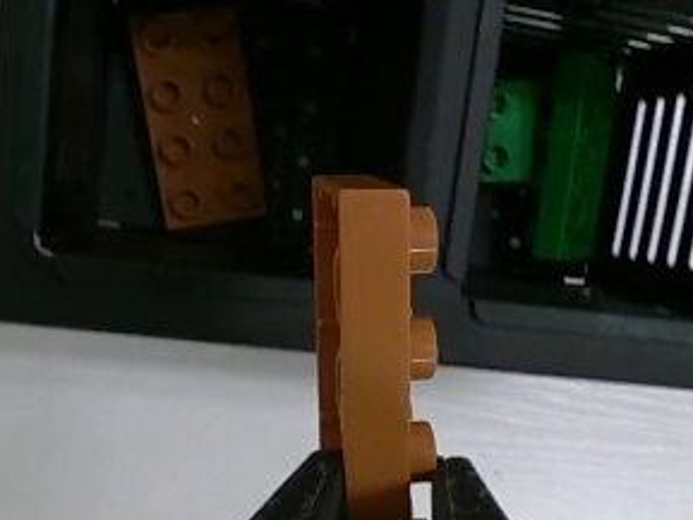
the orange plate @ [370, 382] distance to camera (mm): 130
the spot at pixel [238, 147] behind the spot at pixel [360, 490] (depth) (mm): 164
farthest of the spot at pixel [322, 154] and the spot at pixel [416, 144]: spot at pixel [322, 154]
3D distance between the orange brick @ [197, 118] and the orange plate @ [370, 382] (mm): 181
